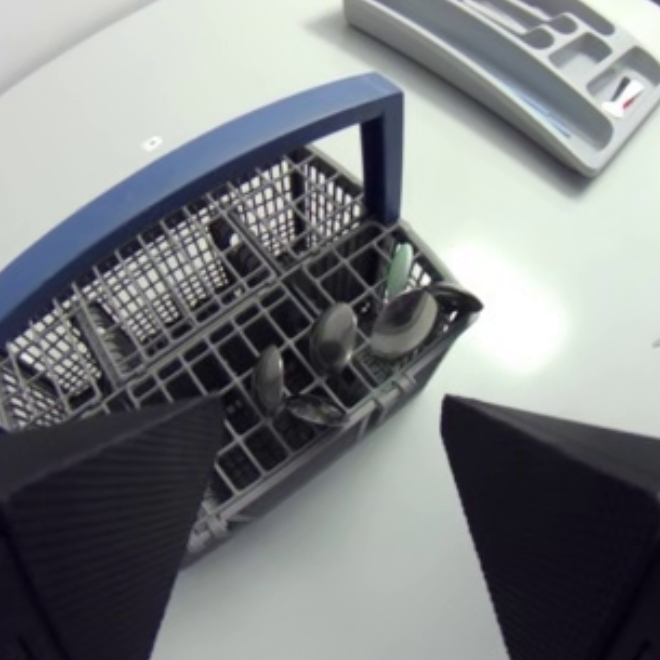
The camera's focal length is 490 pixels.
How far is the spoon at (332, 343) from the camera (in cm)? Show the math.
Actual size ≈ 3.0 cm
Edge pixels: (329, 373), (337, 305)
Apparent size = √((337 - 329)² + (373 - 305)²) = 68 px
Distance from the camera = focal length · actual size / apparent size = 490 · 3.0 / 68 = 21.6 cm
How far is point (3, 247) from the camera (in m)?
0.383
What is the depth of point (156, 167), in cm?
13.6
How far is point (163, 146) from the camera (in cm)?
43.6
